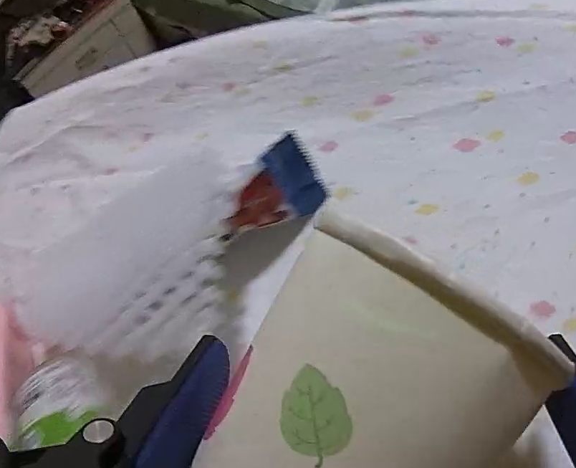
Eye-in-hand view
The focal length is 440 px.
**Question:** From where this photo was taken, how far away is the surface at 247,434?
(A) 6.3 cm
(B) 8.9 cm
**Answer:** (B) 8.9 cm

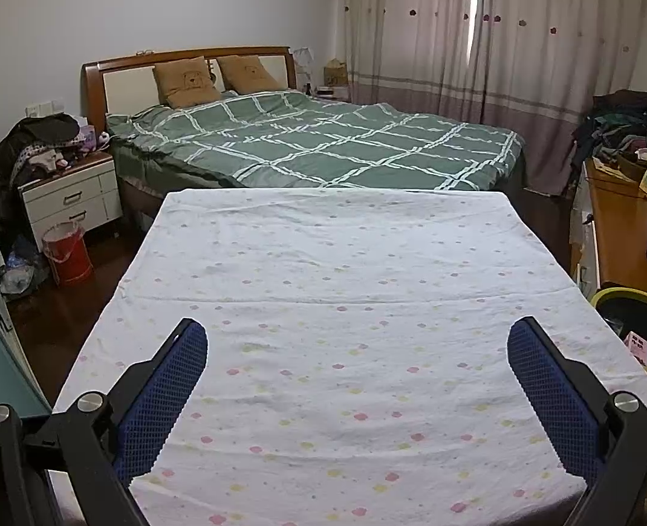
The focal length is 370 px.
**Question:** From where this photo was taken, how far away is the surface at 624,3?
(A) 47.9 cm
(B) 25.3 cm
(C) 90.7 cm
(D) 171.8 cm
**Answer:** (D) 171.8 cm

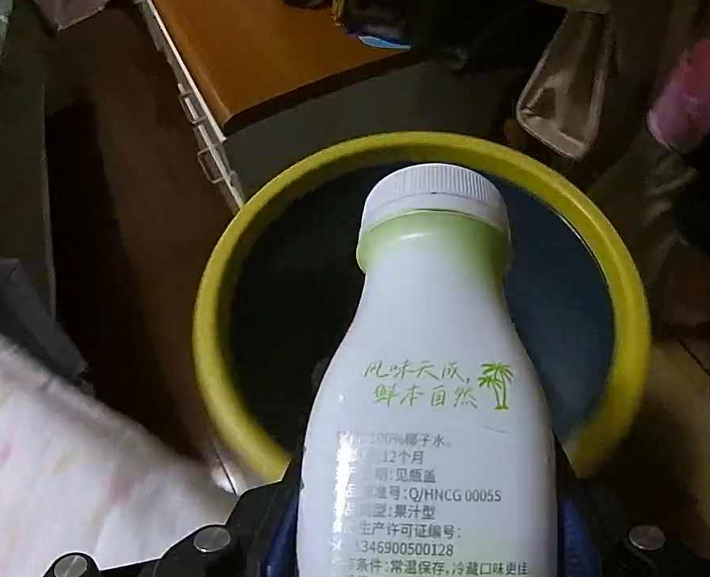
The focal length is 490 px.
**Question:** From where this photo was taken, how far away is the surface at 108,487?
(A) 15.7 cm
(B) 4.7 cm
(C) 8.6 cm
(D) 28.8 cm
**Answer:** (A) 15.7 cm

